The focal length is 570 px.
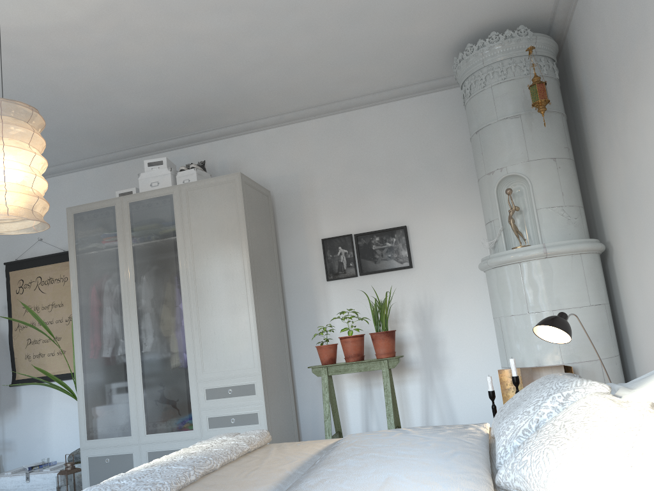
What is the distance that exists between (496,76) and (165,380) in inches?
191

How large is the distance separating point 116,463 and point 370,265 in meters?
2.32

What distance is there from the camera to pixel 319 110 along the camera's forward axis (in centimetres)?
460

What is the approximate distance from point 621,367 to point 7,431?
197 inches

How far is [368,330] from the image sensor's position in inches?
172

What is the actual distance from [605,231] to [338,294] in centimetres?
195

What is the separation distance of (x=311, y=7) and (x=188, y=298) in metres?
2.06

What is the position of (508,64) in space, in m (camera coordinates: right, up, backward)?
(1.16, 1.22, -3.61)

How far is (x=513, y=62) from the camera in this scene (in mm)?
3603

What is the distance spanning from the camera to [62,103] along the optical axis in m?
4.01

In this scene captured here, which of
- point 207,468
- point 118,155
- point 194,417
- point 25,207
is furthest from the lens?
point 118,155

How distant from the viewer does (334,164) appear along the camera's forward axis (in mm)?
4596

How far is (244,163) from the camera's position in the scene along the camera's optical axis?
15.7 ft

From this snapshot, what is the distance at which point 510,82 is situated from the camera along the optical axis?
3601 mm

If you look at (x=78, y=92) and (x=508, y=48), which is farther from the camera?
(x=78, y=92)

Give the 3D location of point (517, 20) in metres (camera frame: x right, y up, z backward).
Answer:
(1.23, 1.52, -3.66)

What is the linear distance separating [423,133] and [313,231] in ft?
3.79

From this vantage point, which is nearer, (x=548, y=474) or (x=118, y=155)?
(x=548, y=474)

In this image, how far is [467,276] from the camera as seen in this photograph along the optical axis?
4.24m

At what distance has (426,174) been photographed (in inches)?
173

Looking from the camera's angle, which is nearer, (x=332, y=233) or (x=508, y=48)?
(x=508, y=48)

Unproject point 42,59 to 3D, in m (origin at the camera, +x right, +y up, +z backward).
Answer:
(-1.72, 1.19, -3.42)

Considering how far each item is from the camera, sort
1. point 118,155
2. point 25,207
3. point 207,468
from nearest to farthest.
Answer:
point 207,468, point 25,207, point 118,155
